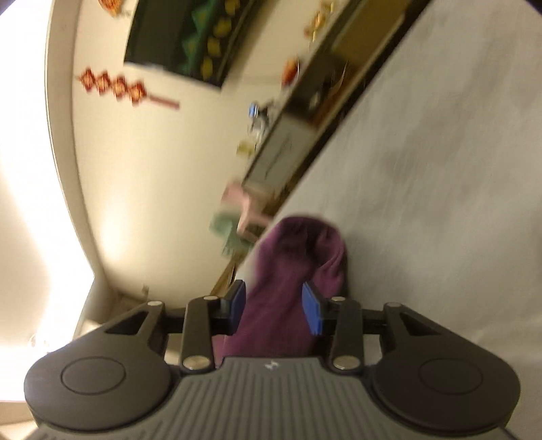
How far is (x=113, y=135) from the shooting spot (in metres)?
1.978

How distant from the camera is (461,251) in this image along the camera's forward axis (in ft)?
0.474

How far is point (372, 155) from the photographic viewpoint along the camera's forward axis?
30.1 centimetres

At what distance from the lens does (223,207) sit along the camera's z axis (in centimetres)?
266.6

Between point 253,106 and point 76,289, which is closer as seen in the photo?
point 253,106

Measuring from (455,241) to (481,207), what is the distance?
0.107ft

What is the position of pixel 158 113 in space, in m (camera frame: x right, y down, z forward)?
(-0.969, -1.023, 1.809)

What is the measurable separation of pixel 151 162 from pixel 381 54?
2.170 meters

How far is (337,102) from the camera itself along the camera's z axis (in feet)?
4.304

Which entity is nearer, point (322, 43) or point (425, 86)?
point (425, 86)

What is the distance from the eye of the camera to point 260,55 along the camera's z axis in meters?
1.407

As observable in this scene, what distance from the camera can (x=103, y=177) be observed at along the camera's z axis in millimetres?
2392

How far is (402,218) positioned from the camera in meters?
0.218

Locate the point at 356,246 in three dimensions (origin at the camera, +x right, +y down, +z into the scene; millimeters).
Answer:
(95, 14, 274)

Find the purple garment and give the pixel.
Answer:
(298,271)

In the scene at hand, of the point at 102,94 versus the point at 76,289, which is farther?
the point at 76,289

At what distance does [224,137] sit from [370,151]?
188.7 cm

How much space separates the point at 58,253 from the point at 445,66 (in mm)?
3978
